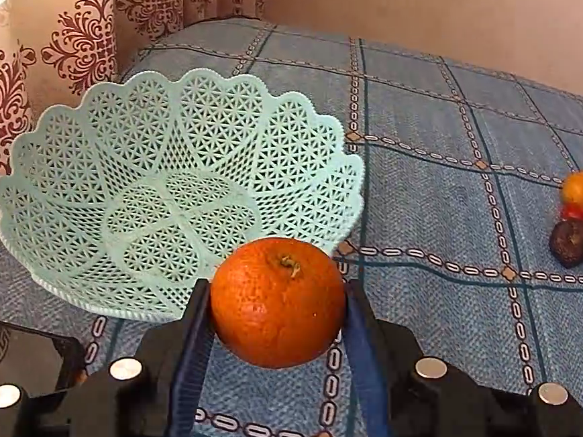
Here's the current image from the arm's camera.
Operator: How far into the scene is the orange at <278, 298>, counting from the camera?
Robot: 0.099 m.
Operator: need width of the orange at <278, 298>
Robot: 0.036 m.
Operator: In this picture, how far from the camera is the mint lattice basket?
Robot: 0.276 m.
